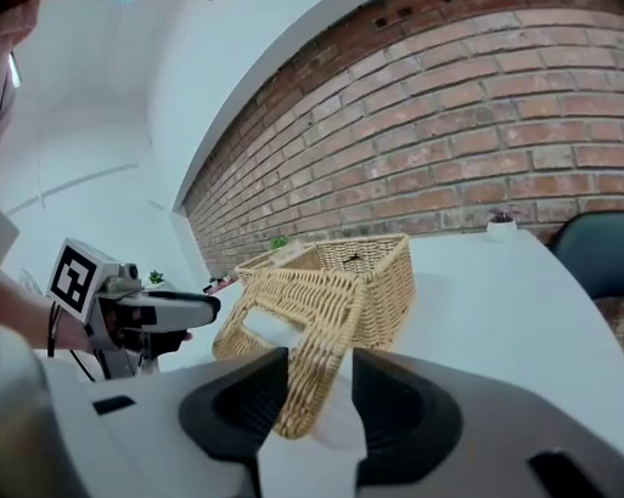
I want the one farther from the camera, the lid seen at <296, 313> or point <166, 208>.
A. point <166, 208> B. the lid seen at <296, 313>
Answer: A. point <166, 208>
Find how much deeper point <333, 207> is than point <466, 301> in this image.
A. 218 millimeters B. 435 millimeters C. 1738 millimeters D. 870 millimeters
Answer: B. 435 millimeters
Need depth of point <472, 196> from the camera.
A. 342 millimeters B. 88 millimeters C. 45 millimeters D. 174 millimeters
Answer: A. 342 millimeters
